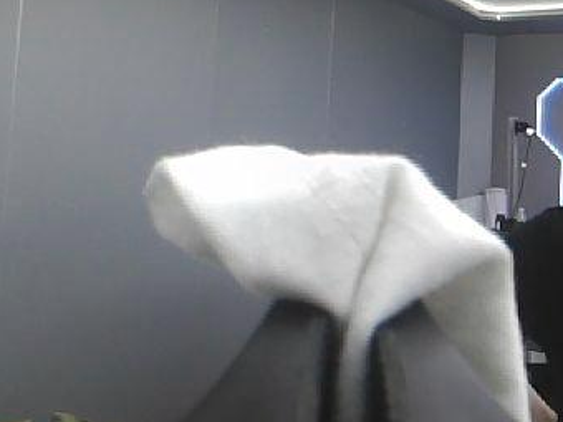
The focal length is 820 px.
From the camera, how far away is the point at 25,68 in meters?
1.292

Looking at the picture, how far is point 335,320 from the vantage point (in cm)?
10.1

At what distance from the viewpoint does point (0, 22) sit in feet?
4.081

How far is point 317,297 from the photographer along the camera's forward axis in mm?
100

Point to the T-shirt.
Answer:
(325, 219)

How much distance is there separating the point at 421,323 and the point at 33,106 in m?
1.293

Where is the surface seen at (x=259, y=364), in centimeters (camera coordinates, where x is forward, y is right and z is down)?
(9.2, -0.2, 1.6)

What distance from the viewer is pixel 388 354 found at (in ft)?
0.307

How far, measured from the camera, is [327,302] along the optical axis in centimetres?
10.2

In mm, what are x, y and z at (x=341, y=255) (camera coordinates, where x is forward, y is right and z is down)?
(100, 7, 5)

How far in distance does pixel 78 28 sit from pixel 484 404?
136.4 cm

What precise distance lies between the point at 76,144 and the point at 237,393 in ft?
4.457

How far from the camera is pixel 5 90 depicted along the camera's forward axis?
1272mm

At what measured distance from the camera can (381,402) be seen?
0.086 metres
